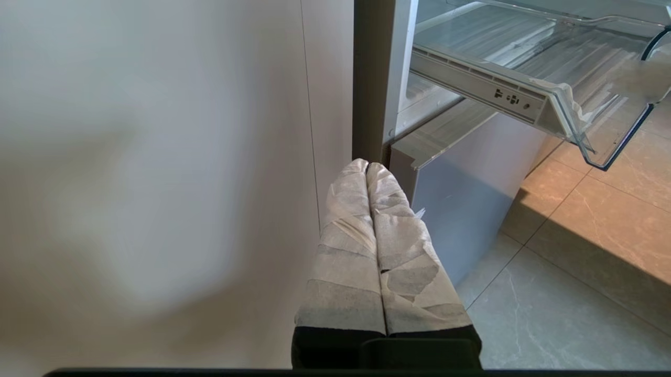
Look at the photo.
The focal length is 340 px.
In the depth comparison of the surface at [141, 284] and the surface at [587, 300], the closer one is the surface at [141, 284].
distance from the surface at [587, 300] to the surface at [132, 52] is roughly 54.9 inches
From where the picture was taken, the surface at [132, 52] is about 8.5 inches away.
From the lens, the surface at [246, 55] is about 10.7 inches away.
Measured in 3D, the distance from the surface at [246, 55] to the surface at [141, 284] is 9.0 inches.
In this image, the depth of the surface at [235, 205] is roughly 13.7 inches.
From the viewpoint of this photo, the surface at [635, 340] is 40.5 inches away.
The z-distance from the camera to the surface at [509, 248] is 49.5 inches.
